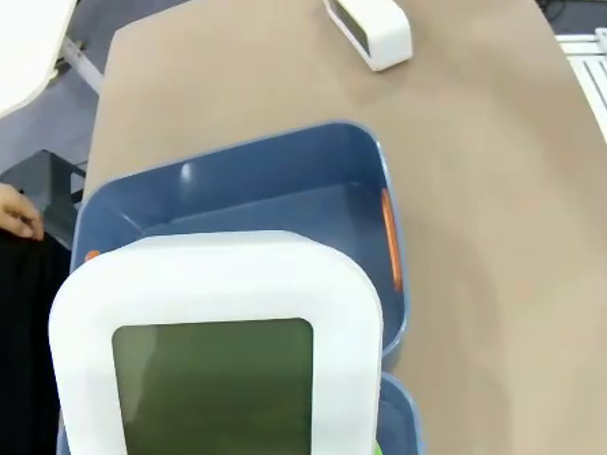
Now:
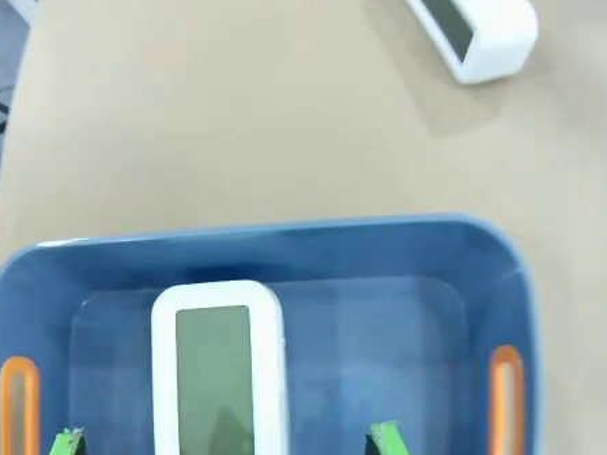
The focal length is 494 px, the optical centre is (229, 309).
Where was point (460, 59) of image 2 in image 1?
[368, 53]
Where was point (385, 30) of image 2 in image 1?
[328, 50]
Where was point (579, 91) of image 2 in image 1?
[467, 57]
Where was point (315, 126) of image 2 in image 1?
[282, 115]
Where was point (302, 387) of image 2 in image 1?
hidden
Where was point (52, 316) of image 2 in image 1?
[119, 238]
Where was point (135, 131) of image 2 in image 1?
[173, 137]
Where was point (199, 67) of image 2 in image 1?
[211, 94]
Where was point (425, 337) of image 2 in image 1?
[355, 221]
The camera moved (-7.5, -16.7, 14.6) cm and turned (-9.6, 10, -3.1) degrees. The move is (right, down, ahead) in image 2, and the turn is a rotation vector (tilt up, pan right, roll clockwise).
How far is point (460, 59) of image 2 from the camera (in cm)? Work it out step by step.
Match in image 1: (368, 53)
Lens distortion: too large to triangulate
Depth ≈ 28.7 cm
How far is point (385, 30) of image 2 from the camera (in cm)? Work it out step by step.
Match in image 1: (328, 50)
Lens distortion: too large to triangulate
Depth ≈ 33.4 cm
